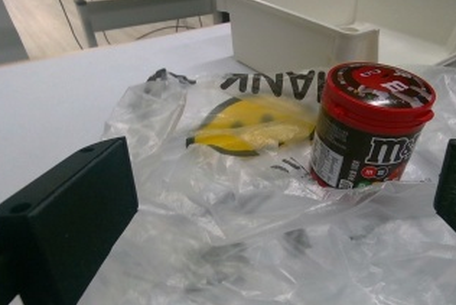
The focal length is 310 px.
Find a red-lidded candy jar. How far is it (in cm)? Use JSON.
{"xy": [368, 125], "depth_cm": 17.4}
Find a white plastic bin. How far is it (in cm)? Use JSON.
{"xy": [362, 19], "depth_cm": 52.3}
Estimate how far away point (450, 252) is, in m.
0.17
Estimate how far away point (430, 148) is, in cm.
24.6
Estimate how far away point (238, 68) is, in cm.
37.0
